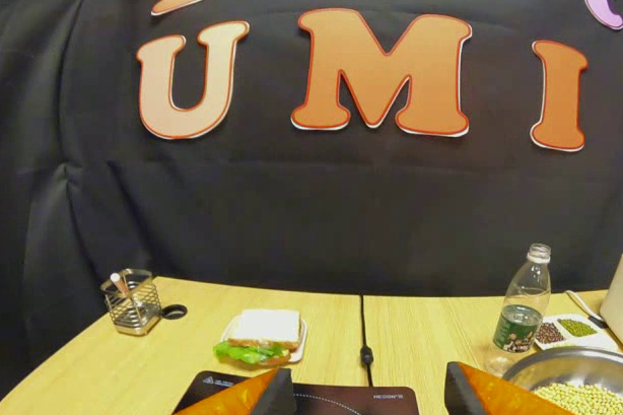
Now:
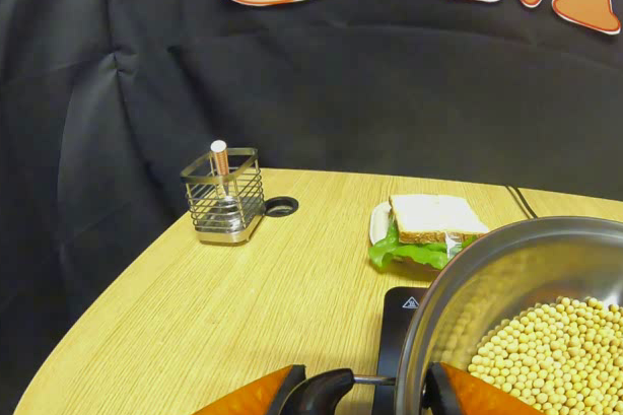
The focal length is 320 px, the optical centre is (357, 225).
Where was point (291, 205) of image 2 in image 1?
[183, 311]
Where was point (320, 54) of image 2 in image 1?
[209, 186]
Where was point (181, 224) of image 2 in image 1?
[104, 319]
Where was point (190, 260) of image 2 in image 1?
[106, 344]
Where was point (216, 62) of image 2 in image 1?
[140, 186]
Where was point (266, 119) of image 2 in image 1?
[180, 236]
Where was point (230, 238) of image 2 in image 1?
[135, 331]
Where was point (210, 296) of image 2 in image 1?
[113, 369]
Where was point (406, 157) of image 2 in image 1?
[282, 271]
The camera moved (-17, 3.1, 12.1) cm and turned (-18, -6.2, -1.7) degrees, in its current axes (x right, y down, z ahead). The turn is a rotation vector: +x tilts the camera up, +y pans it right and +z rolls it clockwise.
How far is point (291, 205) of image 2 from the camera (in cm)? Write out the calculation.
Same point in image 1: (183, 311)
Lens distortion: too large to triangulate
Depth by eye ≈ 44.6 cm
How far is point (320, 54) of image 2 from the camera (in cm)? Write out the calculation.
Same point in image 1: (209, 186)
Lens distortion: too large to triangulate
Depth by eye ≈ 44.7 cm
